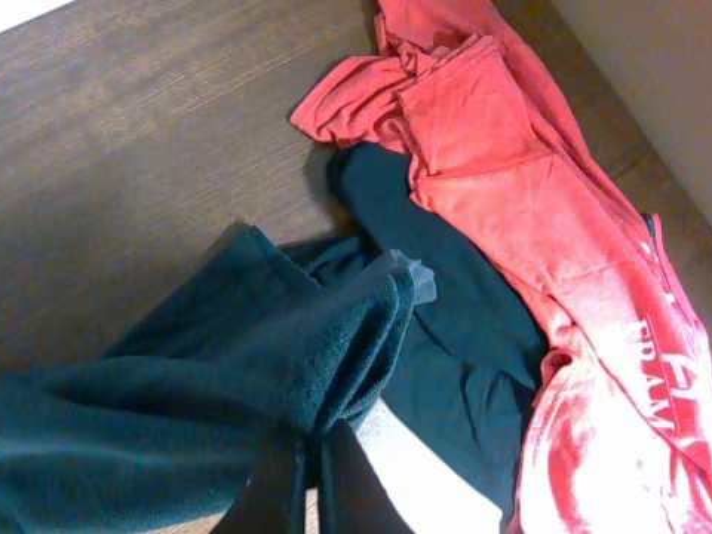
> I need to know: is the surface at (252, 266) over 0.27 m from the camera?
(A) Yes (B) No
A
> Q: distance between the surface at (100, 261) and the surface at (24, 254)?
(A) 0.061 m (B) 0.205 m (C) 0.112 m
A
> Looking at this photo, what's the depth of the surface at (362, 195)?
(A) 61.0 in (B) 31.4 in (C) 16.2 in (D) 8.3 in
C
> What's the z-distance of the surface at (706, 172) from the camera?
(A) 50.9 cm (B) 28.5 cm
A
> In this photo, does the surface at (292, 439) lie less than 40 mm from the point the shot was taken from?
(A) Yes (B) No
B
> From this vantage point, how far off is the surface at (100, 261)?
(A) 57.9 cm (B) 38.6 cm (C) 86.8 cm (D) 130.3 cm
B
